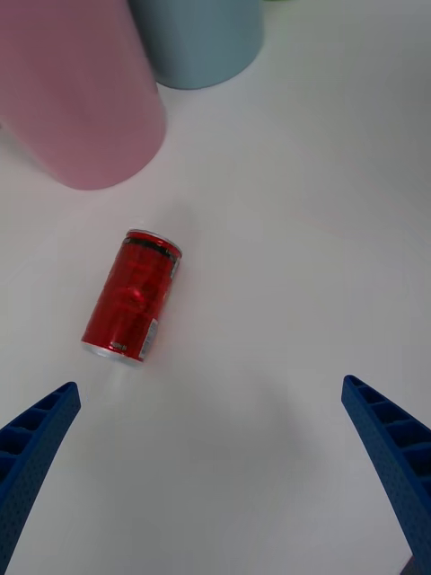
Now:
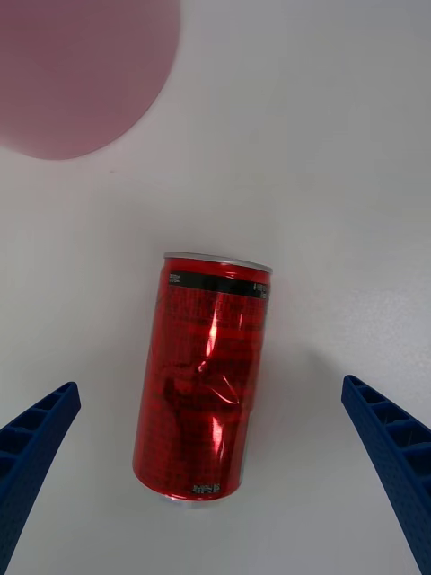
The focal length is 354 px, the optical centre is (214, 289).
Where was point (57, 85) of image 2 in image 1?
[92, 147]
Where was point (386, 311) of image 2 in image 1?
[238, 281]
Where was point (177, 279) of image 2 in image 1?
[128, 241]
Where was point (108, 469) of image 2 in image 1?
[63, 366]
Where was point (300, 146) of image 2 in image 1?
[212, 198]
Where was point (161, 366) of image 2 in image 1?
[110, 282]
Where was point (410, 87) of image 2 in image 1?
[268, 177]
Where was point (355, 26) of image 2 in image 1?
[248, 147]
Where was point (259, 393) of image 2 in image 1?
[164, 322]
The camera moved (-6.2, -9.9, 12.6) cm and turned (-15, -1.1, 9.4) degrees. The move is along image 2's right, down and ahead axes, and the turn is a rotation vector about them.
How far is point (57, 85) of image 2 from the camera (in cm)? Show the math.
Match in image 1: (92, 147)
Lens distortion: small
Without the rotation = (92, 147) rotated by (15, 1.1, -9.4) degrees = (49, 52)
Disparity in y = 52 − 85 = -33 px
Pixels from centre = 52 − 289 = -237 px
Depth = (focal length × move down − pixels from centre × move ahead) ÷ disparity = (354 × (-9.9) − (-237) × 12.6) ÷ (-33) = (-3504.6 − (-2986.2)) ÷ (-33) = -518.4 ÷ (-33) = 15.7 cm
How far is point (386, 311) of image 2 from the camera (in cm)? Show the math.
Match in image 1: (238, 281)
Lens distortion: small
Without the rotation = (238, 281) rotated by (15, 1.1, -9.4) degrees = (236, 181)
Disparity in x = 236 − 386 = -150 px
Pixels from centre = 236 − 214 = 22 px
Depth = (focal length × move right − pixels from centre × move ahead) ÷ disparity = (354 × (-6.2) − 22 × 12.6) ÷ (-150) = (-2194.8 − 277.2) ÷ (-150) = -2472 ÷ (-150) = 16.5 cm
